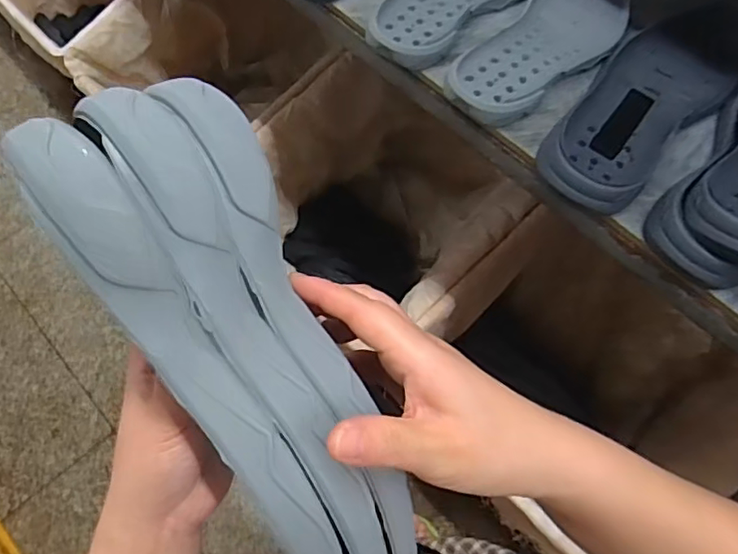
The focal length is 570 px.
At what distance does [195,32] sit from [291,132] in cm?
47.3

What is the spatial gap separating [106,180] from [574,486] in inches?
9.40

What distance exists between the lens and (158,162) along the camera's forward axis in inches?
8.72

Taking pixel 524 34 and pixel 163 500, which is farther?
pixel 524 34

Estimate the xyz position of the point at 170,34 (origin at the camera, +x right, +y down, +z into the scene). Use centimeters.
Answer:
(-45.8, -55.8, 122.6)

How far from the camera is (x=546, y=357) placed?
130.6 cm

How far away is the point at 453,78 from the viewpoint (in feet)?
1.843

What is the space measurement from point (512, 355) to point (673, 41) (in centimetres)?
81.3

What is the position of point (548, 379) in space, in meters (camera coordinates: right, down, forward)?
(0.377, 0.218, 1.308)

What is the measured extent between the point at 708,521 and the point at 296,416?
19.7cm

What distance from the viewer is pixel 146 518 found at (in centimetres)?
28.0

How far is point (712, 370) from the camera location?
3.454 feet

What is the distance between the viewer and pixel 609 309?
46.82 inches

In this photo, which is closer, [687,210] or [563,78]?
[687,210]

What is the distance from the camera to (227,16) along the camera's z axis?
52.44 inches

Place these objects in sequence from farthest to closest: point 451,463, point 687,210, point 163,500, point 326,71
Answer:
point 326,71, point 687,210, point 163,500, point 451,463

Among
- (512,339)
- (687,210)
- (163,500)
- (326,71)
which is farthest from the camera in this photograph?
(512,339)

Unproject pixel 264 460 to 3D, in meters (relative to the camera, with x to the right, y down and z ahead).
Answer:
(-0.045, 0.076, 0.235)

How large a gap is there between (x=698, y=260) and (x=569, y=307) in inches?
29.75

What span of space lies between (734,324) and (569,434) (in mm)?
335

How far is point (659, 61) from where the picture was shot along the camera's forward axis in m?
0.651

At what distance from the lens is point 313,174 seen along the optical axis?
1.270 meters

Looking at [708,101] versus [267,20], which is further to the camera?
[267,20]
